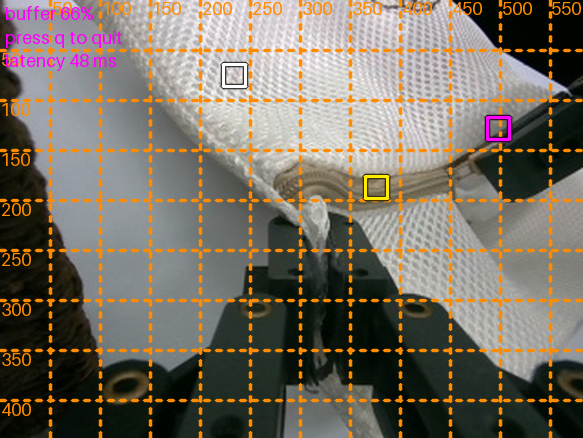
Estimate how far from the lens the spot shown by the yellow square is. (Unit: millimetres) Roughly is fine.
~152 millimetres
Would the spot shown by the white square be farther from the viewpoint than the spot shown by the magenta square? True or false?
false
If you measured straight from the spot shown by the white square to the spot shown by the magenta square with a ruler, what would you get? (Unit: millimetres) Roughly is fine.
~120 millimetres
